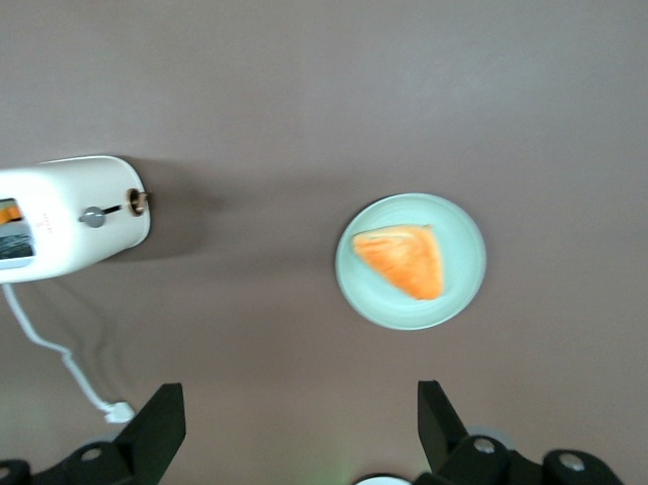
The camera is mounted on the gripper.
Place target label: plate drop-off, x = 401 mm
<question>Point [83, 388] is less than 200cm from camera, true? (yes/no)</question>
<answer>Yes.</answer>
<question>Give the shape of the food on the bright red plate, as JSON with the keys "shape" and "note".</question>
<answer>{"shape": "triangular", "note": "The plate is light teal, not bright red."}</answer>
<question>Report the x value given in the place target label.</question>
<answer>The label gives an x value of 401 mm.</answer>
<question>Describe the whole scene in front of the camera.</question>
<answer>A light teal plate holding a triangular, orange-toned piece of food that looks like toast sits on a plain greyish-brown surface. To the left is part of a white toaster with a pale cord and plug lying below it. Two black gripper fingers reach in from the bottom of the view, with part of a white round object near the bottom edge.</answer>
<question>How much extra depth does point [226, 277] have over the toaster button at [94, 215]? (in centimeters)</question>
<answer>16.2cm.</answer>
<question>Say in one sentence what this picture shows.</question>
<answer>A robot gripper's view of a greyish-brown surface with a white toaster on the left and a piece of what looks like toast on a light teal plate.</answer>
